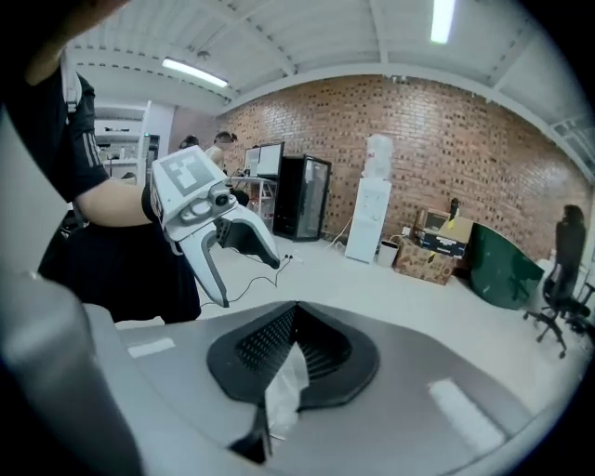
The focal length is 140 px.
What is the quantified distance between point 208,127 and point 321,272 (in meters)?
4.51

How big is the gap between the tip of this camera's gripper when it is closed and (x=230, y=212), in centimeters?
14.6

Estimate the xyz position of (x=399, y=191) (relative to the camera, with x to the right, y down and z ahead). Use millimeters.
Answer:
(1196, -484, 1405)

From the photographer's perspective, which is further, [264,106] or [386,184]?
[264,106]

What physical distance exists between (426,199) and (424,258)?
71.7 cm

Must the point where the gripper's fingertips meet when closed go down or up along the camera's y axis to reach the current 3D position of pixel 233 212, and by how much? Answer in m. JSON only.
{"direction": "up", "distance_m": 0.083}

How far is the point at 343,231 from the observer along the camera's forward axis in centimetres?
181.9

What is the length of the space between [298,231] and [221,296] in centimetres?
163.9

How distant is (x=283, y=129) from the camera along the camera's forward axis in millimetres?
1948

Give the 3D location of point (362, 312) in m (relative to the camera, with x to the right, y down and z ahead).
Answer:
(0.385, 0.476, 0.728)

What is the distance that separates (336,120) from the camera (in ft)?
5.11

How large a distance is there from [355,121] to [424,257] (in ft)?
5.83

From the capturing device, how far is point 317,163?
1555 mm

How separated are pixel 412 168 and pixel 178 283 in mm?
2119

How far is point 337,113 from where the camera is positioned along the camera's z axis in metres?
1.53

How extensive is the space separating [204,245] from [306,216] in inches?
64.51

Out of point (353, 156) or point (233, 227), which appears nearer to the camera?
point (233, 227)

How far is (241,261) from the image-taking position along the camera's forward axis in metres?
1.13

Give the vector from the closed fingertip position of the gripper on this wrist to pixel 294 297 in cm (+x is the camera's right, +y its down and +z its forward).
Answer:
(-1.3, 34.5, 70.8)

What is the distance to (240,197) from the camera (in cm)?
173.1

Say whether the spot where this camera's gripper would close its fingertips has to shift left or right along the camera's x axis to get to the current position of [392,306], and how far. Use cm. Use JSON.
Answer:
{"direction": "right", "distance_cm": 64.7}

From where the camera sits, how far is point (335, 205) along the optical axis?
183.7 centimetres

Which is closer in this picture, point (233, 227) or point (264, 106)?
point (233, 227)

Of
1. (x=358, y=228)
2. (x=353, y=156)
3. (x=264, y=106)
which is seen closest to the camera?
(x=358, y=228)

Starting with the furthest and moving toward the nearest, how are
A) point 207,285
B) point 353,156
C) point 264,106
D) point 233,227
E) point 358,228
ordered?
point 264,106 > point 353,156 > point 358,228 > point 233,227 > point 207,285

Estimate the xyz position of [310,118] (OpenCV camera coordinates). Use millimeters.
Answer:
(196, -1665, 1700)

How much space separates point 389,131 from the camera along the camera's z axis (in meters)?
1.29
